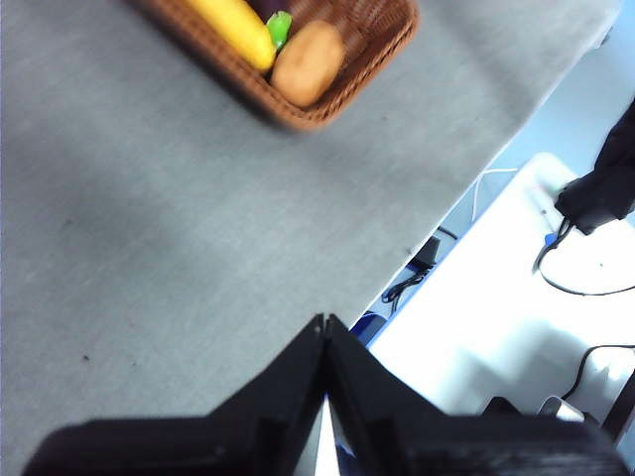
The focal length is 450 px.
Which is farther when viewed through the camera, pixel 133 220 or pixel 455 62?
pixel 455 62

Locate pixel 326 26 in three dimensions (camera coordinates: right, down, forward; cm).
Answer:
(0.2, -24.2, 51.4)

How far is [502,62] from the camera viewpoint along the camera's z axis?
61.5 cm

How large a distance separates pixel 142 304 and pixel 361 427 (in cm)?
36.9

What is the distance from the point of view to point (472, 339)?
0.483 meters

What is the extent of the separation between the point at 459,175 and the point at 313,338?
0.468 metres

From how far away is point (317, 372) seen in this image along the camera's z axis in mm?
108

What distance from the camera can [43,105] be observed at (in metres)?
0.437

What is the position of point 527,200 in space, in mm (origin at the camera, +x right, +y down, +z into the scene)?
(248, -46, 555)

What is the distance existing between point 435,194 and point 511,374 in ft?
0.694

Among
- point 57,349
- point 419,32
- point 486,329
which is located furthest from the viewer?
point 419,32

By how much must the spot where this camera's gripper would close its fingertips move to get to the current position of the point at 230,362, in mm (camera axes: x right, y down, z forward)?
(-85, 85, 275)

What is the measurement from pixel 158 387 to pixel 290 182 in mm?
233

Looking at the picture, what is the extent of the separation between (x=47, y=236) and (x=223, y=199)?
0.158 m

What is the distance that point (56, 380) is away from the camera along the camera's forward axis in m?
0.369

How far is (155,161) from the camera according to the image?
1.469ft

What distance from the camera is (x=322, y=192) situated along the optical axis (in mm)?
485

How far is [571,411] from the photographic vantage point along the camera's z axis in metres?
0.411

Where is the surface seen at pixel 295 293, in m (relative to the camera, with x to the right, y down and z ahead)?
(-0.029, 0.054, 0.443)

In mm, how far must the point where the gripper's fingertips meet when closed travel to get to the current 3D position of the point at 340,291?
324

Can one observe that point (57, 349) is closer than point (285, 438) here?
No

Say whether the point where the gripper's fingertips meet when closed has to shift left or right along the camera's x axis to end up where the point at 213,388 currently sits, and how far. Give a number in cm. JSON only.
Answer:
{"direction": "left", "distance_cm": 9.8}

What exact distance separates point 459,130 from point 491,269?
0.177 metres

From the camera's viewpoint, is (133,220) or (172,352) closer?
(172,352)

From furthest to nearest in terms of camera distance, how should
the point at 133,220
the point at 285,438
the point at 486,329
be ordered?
the point at 486,329, the point at 133,220, the point at 285,438

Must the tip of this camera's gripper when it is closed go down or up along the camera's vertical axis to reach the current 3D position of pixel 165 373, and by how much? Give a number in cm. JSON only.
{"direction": "down", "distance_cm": 9.0}

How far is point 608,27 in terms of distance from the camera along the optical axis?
707 millimetres
